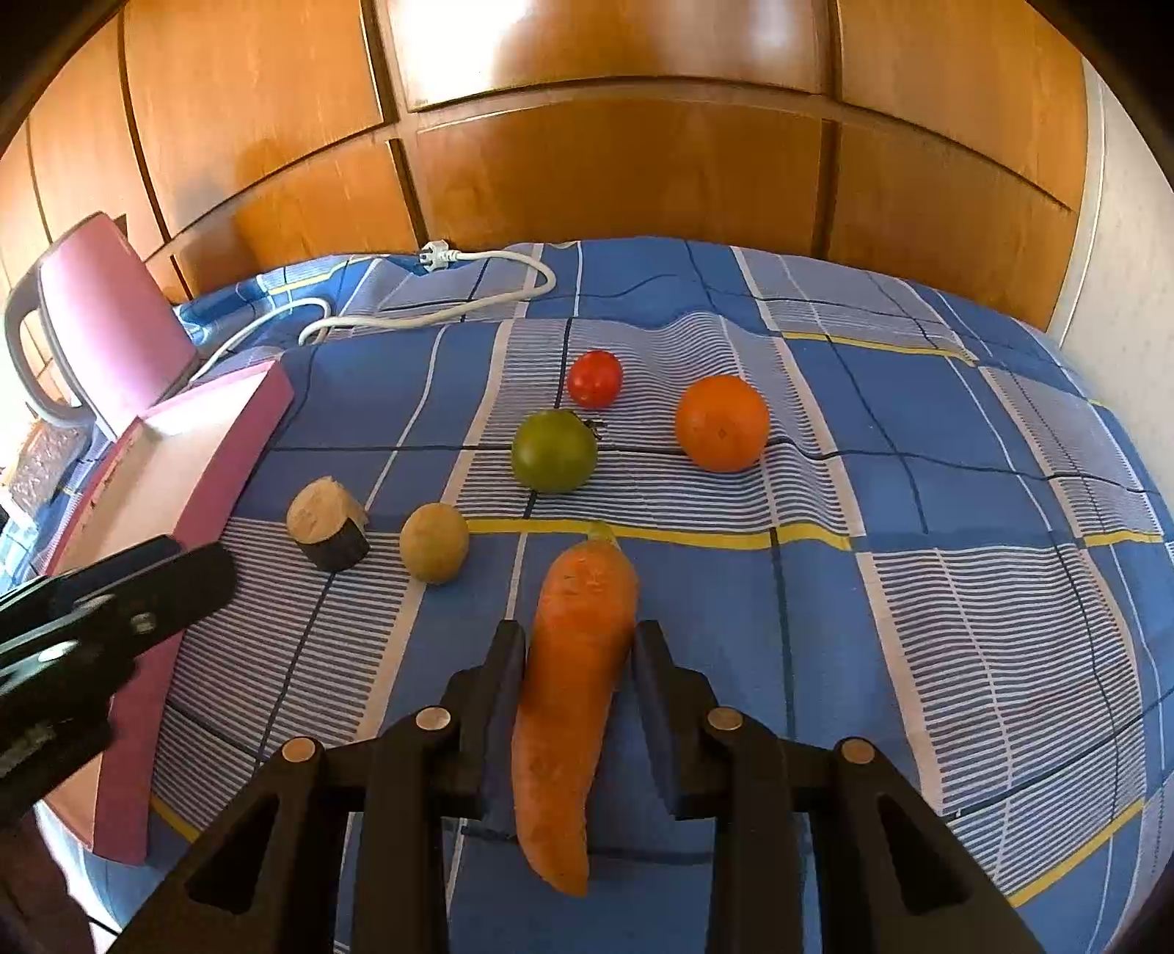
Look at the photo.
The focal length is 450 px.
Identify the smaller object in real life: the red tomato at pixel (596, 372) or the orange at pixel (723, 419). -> The red tomato
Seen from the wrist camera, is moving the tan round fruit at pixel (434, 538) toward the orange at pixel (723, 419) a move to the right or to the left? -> Right
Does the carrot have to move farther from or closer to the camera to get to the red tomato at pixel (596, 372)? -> Farther
